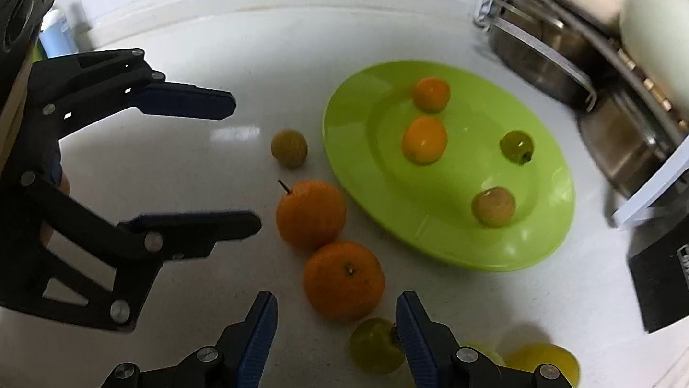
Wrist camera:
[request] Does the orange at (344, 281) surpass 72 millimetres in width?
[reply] no
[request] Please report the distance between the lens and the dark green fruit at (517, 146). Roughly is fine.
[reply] 208 millimetres.
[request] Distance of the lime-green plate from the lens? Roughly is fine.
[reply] 191 millimetres, roughly.
